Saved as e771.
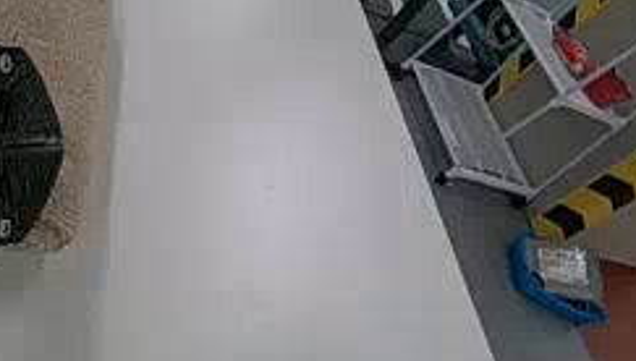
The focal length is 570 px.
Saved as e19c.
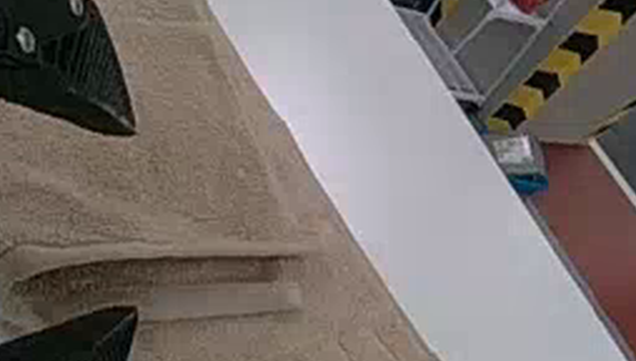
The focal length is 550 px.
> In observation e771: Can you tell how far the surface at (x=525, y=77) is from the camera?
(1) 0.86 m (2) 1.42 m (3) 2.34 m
3
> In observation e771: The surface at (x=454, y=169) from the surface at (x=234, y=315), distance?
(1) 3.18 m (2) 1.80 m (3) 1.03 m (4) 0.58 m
2
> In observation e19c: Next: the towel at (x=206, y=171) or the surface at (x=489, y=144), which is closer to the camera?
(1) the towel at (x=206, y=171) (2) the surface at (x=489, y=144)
1
